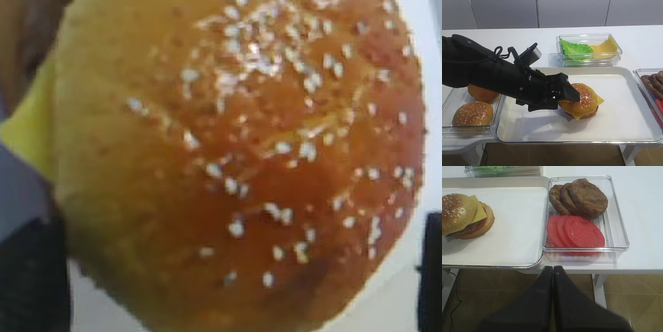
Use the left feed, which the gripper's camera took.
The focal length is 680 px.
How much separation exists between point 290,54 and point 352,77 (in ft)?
0.039

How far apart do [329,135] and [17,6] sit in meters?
0.074

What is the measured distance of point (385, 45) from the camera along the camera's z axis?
11.6 centimetres

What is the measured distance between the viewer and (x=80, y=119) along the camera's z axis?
108 millimetres

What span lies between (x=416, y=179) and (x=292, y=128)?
3.2 centimetres

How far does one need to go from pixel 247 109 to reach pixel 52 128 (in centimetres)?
3.5

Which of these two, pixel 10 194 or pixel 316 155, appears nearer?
pixel 316 155

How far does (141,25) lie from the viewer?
0.105m

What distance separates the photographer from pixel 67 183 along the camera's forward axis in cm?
11.1

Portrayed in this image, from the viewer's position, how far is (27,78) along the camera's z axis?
0.131 metres

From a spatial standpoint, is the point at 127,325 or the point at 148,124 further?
the point at 127,325

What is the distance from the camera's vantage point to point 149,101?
0.336ft

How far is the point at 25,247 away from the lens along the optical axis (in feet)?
0.344

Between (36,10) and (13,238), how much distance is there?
0.047 m

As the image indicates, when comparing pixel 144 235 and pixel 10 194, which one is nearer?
pixel 144 235

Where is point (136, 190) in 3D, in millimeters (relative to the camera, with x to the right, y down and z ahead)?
(-13, 4, 104)

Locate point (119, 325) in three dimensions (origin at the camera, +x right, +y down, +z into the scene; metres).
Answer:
(-0.026, 0.040, 0.176)

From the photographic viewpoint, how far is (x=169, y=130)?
102mm

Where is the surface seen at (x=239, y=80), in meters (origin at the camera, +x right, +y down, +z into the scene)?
(0.003, -0.013, 0.102)

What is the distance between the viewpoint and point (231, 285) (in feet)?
0.349
